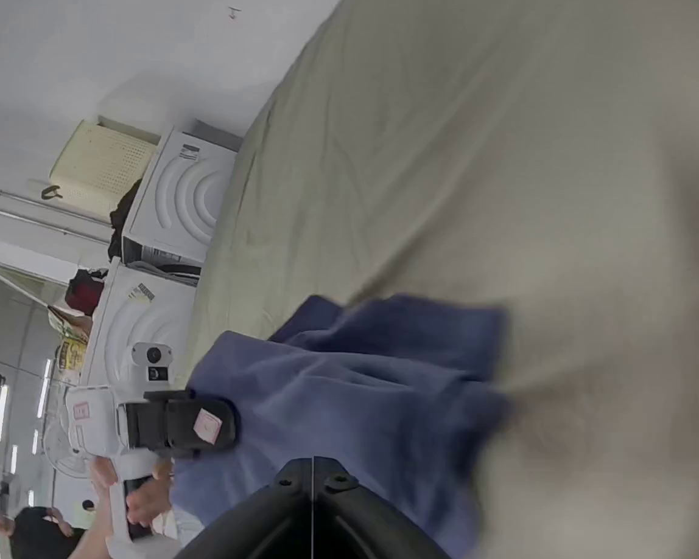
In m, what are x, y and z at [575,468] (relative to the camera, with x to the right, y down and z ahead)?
(0.087, 0.066, 0.099)

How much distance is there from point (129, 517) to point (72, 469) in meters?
1.919

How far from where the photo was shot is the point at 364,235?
272mm

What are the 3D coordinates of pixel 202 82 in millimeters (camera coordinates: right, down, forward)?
(-578, -836, 1204)

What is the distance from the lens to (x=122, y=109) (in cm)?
131.8

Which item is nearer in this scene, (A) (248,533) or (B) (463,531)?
(A) (248,533)

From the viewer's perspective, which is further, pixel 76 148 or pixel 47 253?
pixel 47 253

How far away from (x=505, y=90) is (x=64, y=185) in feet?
5.874

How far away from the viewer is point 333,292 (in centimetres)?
28.7

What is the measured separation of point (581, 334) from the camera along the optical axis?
11.5 cm

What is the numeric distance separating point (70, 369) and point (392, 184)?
1321mm

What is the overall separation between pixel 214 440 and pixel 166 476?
0.111m

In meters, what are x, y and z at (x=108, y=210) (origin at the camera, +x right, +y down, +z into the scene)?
(-1.157, -0.371, 1.394)

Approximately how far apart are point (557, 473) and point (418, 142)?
0.731ft

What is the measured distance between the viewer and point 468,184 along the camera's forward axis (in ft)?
0.619

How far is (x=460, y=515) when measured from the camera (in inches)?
5.05

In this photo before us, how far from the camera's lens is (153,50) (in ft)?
3.351

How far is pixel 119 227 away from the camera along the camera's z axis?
1.281 metres

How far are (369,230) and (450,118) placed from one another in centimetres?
10.3

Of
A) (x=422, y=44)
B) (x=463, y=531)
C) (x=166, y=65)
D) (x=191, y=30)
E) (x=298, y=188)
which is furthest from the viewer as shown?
(x=166, y=65)

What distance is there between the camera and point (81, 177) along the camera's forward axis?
4.037 ft

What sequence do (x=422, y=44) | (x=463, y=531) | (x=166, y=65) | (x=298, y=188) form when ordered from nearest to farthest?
(x=463, y=531)
(x=422, y=44)
(x=298, y=188)
(x=166, y=65)
